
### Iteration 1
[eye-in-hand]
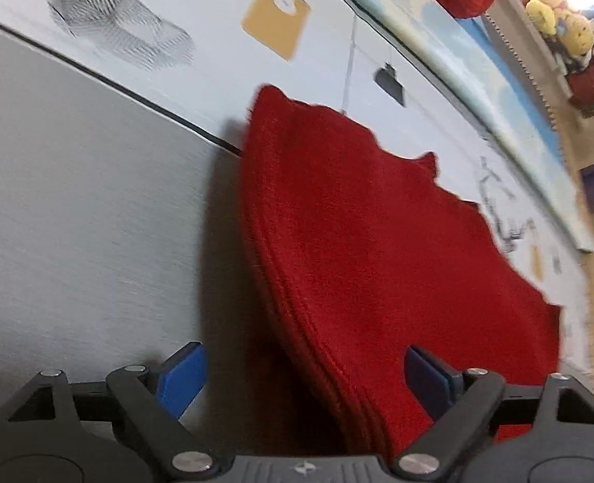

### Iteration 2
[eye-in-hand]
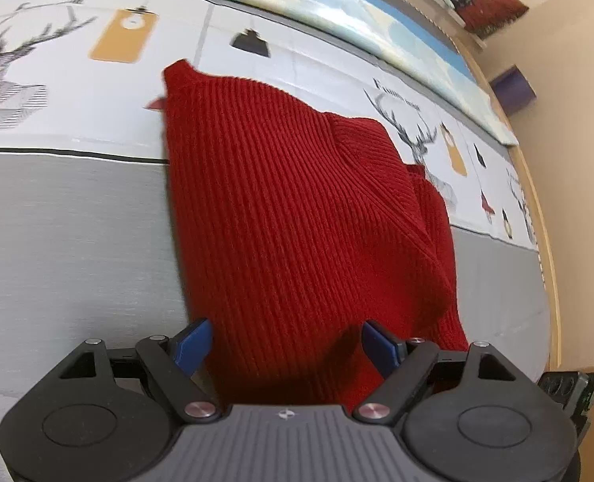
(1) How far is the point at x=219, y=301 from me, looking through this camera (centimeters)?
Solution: about 16.7 centimetres
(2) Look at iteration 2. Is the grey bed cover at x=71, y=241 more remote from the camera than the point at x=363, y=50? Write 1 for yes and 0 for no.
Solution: 0
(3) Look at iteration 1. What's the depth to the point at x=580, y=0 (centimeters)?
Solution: about 136.0 centimetres
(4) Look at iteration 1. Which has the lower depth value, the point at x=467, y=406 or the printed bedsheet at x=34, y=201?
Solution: the point at x=467, y=406
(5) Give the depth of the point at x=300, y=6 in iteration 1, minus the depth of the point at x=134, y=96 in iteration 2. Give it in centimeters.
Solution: 13.4 centimetres
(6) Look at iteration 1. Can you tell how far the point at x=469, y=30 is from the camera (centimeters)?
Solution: about 78.9 centimetres
